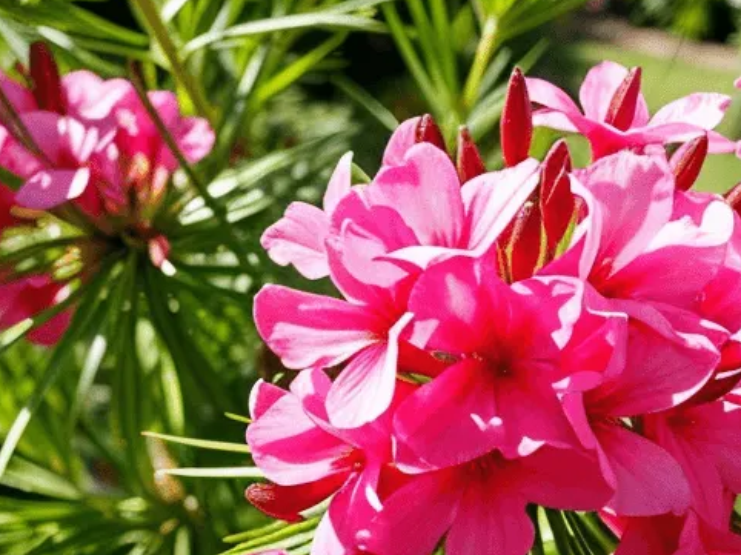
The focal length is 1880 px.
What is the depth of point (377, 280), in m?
0.447
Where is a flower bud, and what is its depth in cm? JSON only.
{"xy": [557, 196], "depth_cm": 45.9}
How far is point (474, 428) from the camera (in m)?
0.437
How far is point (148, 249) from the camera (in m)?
0.607
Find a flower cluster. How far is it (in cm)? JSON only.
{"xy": [629, 352], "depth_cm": 44.3}
